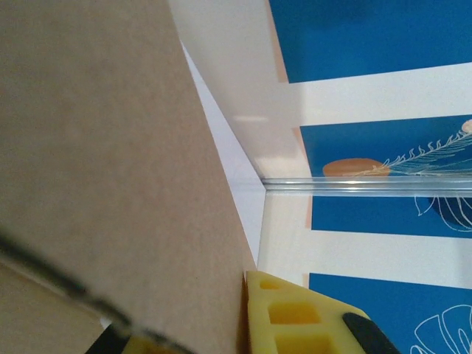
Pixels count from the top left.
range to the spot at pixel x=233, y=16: 374 mm
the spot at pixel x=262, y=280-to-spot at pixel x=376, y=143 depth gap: 518 mm
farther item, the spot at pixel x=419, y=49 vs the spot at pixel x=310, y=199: the spot at pixel x=310, y=199
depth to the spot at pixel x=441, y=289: 637 mm
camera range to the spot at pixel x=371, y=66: 421 mm
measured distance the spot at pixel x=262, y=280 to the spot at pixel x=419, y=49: 432 mm
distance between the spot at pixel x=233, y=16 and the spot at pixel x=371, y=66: 213 mm
